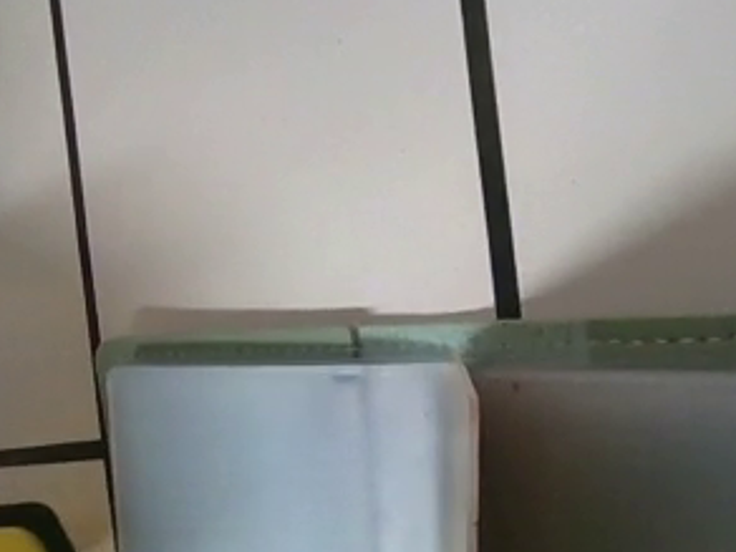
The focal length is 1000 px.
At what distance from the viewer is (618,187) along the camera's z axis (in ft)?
0.383

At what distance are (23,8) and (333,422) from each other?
121 millimetres

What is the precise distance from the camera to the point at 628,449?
0.363ft

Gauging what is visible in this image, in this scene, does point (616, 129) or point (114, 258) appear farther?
point (114, 258)

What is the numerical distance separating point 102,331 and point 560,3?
112 millimetres

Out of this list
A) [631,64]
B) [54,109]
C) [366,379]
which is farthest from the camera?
[54,109]

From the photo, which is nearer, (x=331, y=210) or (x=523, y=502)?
(x=523, y=502)

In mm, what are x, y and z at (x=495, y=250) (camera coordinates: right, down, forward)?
(16, -3, 129)

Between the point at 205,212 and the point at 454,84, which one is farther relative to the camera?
the point at 205,212

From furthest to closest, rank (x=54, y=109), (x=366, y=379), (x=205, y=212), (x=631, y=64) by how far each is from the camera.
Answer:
(x=54, y=109) > (x=205, y=212) > (x=366, y=379) > (x=631, y=64)

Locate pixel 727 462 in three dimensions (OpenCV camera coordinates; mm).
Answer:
(38, 20, 102)

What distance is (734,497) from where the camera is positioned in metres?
0.101

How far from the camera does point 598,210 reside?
0.118m

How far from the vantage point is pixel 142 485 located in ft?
0.582

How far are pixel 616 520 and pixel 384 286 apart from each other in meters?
0.049

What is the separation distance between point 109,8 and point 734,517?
144 millimetres

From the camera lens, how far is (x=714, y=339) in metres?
0.106

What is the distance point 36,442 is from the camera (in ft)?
0.703

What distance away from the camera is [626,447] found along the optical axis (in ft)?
0.364

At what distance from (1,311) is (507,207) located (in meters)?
0.138

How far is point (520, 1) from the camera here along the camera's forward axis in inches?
5.00

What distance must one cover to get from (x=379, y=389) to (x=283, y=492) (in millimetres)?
27

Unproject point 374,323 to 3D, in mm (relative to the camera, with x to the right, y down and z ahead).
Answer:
(1, 7, 144)
